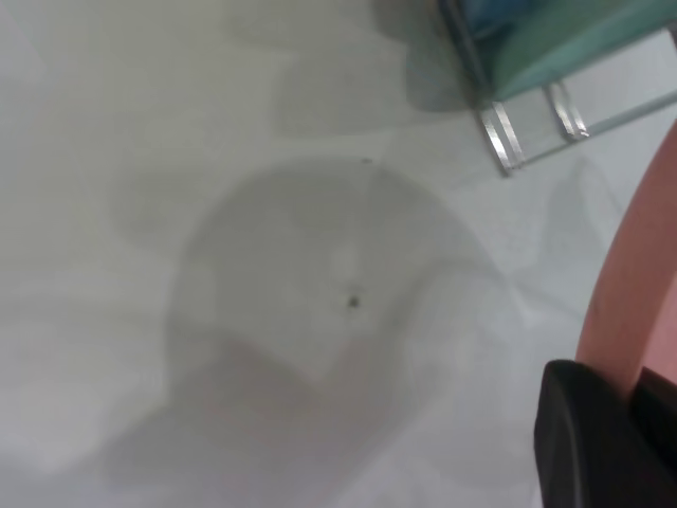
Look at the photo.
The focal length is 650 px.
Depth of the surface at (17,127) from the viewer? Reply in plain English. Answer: The surface at (17,127) lies at roughly 18.4 centimeters from the camera.
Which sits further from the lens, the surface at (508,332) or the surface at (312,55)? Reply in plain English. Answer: Between the surface at (312,55) and the surface at (508,332), the greater distance from the camera belongs to the surface at (508,332).
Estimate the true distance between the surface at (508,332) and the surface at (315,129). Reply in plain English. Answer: As the crow flies, the surface at (508,332) to the surface at (315,129) is 14.2 centimeters.
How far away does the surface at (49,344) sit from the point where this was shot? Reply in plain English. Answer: The estimated depth of the surface at (49,344) from the camera is 17.7 centimeters.
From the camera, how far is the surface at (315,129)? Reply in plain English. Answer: The camera sees the surface at (315,129) at a depth of 26.4 centimeters.
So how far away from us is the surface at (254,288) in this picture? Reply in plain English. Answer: In this image, the depth of the surface at (254,288) is roughly 22.6 centimeters.
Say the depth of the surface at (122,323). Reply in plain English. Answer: Seen from the camera, the surface at (122,323) lies at a depth of 19.2 centimeters.
